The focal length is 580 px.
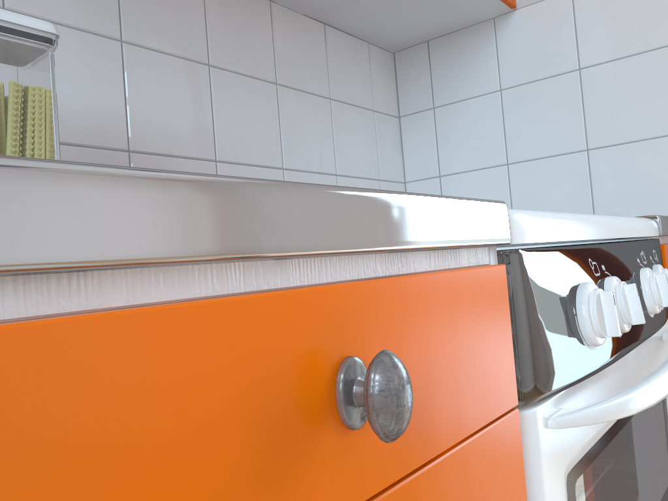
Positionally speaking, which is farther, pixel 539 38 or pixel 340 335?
pixel 539 38

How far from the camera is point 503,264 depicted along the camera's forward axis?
0.42 m

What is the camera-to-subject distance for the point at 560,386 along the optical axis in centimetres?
47

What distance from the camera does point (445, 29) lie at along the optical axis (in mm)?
1505

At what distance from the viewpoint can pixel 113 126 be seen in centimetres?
94

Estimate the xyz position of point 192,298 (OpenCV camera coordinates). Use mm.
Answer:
(-48, 21, 221)

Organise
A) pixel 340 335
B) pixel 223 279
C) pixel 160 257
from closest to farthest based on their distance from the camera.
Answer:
pixel 160 257 → pixel 223 279 → pixel 340 335

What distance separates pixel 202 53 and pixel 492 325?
88 cm

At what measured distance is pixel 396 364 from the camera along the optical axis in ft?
0.83

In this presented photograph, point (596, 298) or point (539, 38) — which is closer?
point (596, 298)

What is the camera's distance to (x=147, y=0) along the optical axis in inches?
39.9

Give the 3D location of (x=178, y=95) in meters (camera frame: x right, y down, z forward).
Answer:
(-0.25, -0.27, 1.05)

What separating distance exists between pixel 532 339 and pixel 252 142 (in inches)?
33.0

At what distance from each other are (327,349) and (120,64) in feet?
2.78

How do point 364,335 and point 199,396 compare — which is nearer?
point 199,396

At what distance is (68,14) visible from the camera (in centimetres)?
90

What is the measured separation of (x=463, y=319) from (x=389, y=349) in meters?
0.09

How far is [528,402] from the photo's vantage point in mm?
444

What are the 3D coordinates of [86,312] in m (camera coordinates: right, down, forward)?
(-0.08, 0.02, 0.19)

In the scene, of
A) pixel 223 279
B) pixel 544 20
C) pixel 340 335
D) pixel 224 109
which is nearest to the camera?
pixel 223 279

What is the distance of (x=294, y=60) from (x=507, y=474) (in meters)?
1.09

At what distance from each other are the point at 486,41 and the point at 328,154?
0.51 metres

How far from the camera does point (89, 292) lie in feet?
0.62
